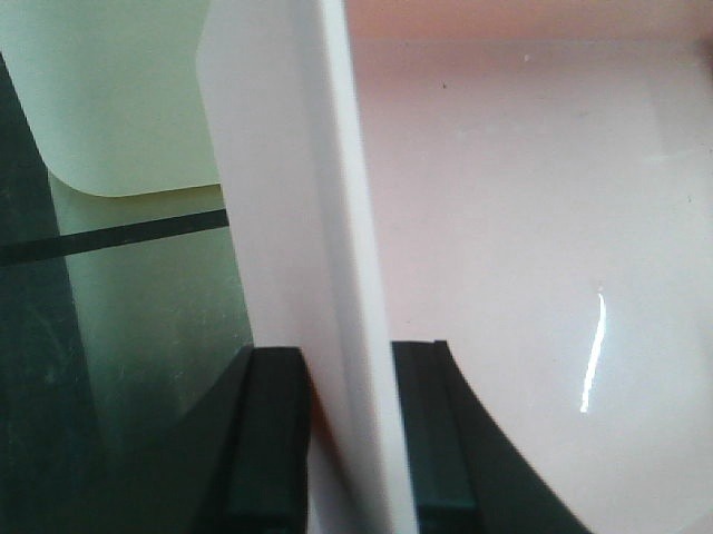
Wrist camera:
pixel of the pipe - no pipe visible
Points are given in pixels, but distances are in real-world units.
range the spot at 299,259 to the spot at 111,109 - 263 mm
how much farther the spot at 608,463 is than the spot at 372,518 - 144 mm
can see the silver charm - false
